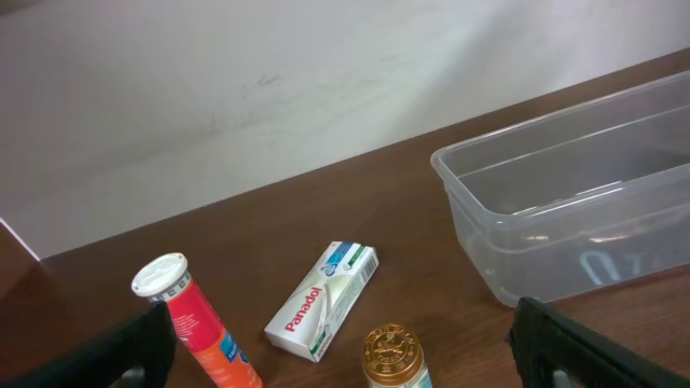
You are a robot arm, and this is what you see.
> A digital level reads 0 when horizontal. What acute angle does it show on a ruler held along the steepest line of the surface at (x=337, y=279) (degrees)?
9
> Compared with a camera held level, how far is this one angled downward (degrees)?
28
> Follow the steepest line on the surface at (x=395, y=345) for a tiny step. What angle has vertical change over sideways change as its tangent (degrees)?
2
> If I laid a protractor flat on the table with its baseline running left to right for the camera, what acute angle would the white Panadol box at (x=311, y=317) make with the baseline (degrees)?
57
